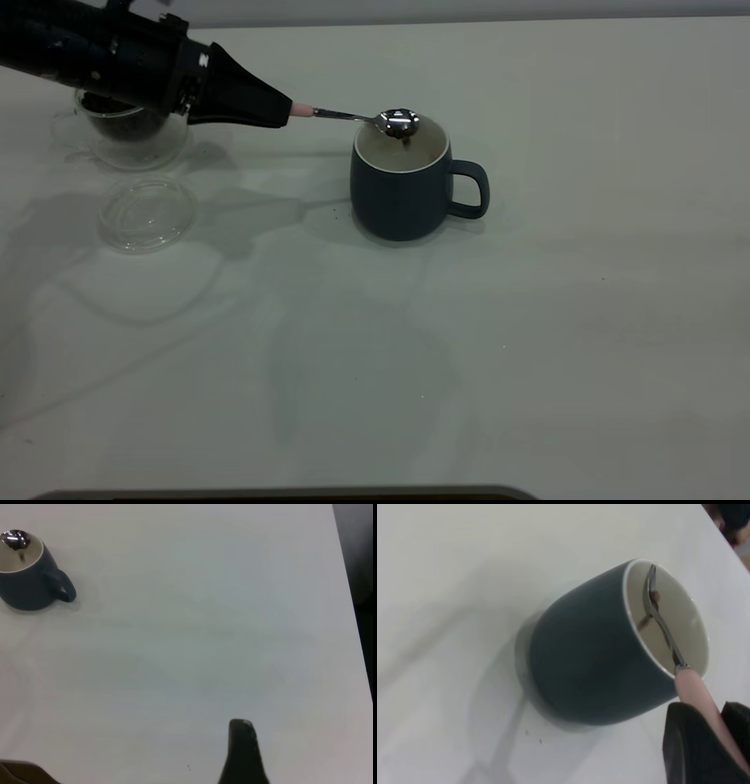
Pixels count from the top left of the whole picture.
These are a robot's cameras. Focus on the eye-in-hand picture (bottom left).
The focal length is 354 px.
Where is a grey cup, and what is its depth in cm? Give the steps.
Location: (26, 585)
Opposite edges: (38, 538), (38, 609)
Span in pixels = 609 − 538 = 71 px
Physical span ≈ 11.0 cm
Distance = focal length × physical span / span in pixels = 354 × 11.0 / 71 = 54.8 cm
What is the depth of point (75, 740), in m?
0.464
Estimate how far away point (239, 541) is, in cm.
63.6
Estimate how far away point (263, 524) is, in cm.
65.7
